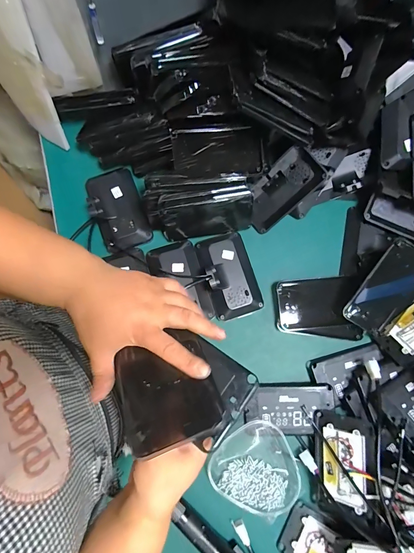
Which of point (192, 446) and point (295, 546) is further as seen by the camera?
point (295, 546)

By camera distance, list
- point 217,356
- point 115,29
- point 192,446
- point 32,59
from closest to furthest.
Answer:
point 192,446 < point 217,356 < point 32,59 < point 115,29

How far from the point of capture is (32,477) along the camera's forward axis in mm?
210

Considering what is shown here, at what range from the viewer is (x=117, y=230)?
55.4 centimetres

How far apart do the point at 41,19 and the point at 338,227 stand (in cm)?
62.8

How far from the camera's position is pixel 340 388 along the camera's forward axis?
1.691ft

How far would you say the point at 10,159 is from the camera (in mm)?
834

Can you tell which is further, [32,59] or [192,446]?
[32,59]

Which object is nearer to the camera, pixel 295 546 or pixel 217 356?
pixel 217 356

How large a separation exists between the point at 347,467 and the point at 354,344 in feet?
0.662

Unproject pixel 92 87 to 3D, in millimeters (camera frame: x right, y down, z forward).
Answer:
(-227, -373, 585)

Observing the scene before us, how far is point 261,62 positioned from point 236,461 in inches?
25.27

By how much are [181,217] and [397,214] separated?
0.425 metres

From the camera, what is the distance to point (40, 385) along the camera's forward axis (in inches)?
10.18

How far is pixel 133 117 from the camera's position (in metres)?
0.529

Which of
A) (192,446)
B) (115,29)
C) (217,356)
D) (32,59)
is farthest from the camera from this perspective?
(115,29)

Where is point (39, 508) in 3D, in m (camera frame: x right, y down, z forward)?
(-0.121, 0.167, 0.203)

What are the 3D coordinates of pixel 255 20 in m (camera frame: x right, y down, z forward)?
(0.070, -0.364, 0.427)

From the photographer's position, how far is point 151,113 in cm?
51.8

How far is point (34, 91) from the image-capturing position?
48.9cm

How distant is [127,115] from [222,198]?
0.239 metres

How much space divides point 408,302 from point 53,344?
22.52 inches

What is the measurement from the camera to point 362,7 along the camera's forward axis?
460mm
